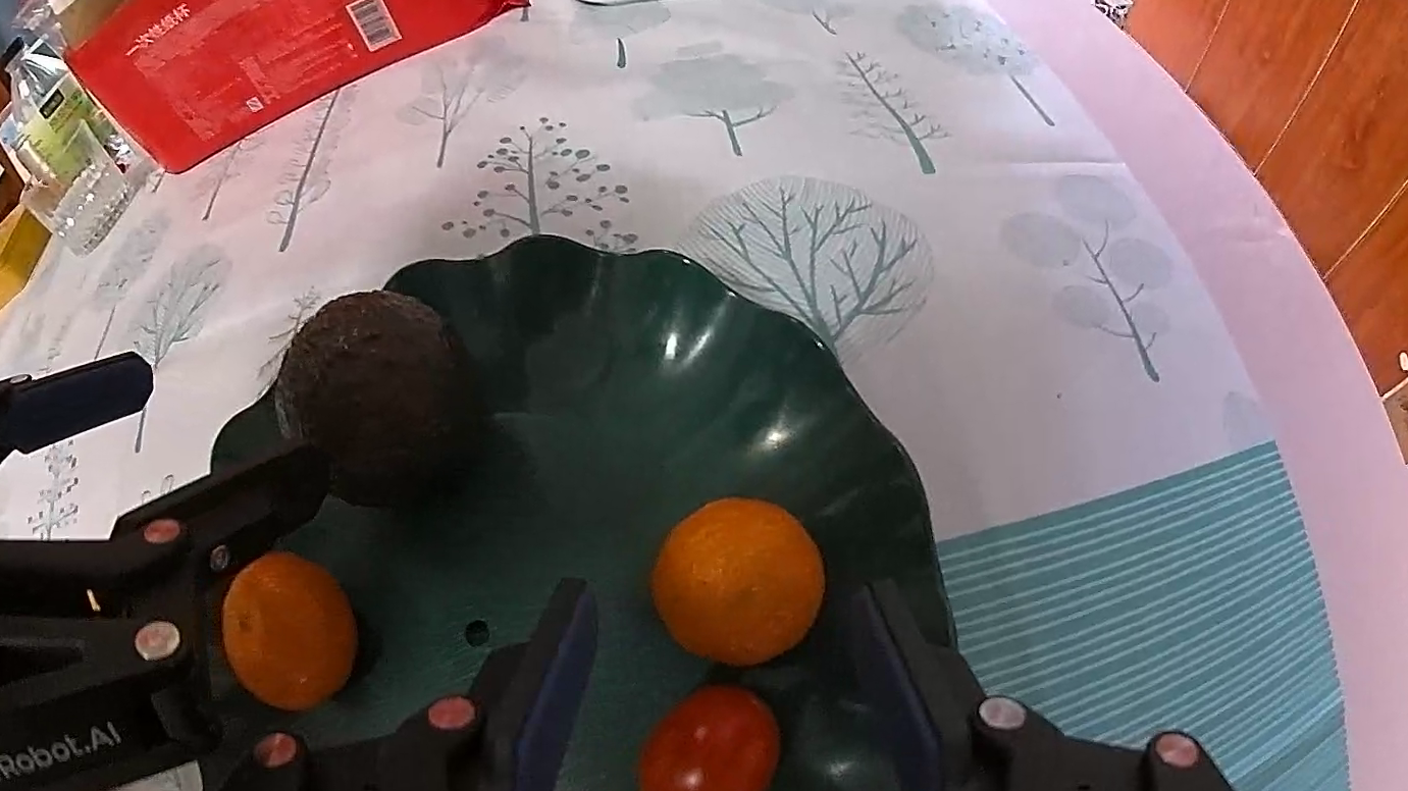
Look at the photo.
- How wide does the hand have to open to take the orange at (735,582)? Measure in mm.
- 39 mm
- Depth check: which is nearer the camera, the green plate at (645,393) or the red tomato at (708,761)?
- the red tomato
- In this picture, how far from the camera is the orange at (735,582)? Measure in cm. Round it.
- 13 cm
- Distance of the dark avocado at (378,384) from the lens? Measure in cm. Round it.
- 14 cm
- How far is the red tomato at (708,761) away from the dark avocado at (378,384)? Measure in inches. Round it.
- 5 in
